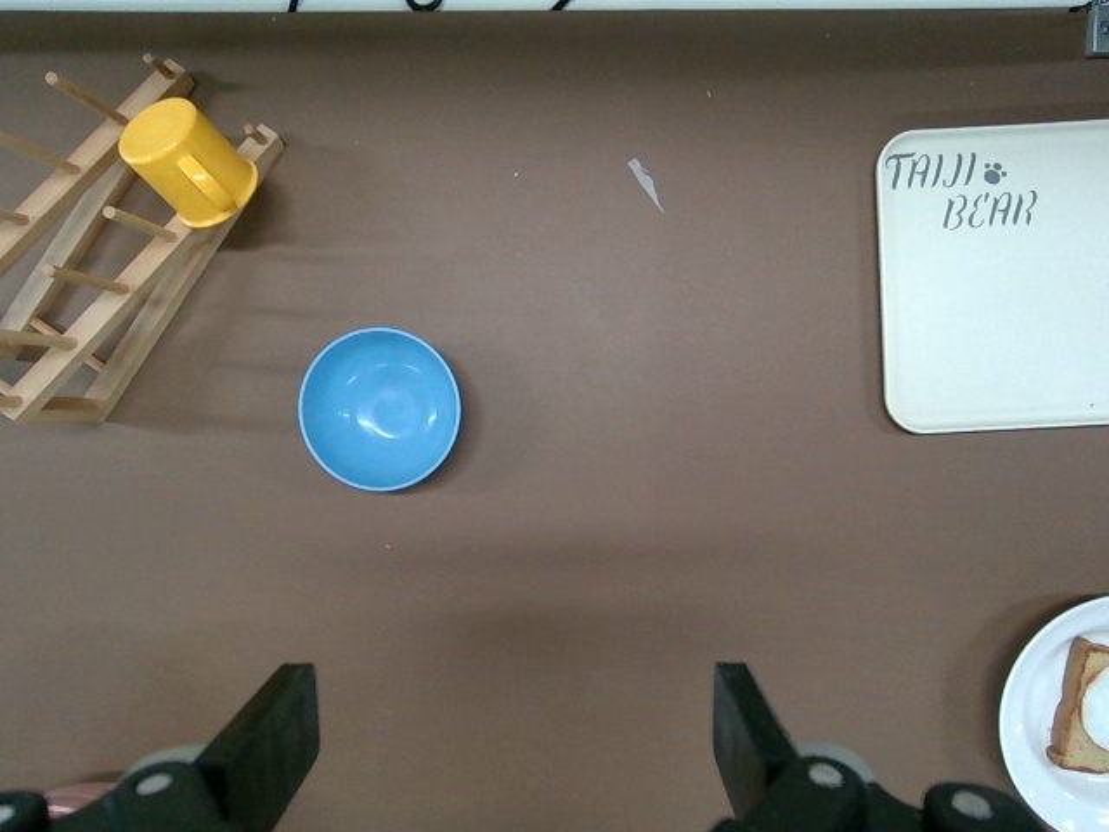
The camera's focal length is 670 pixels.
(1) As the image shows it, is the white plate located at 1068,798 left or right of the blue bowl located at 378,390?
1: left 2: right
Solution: 2
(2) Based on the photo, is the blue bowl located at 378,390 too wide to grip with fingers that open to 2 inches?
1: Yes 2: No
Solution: 1
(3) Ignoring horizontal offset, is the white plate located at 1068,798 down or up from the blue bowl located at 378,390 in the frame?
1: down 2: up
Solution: 1
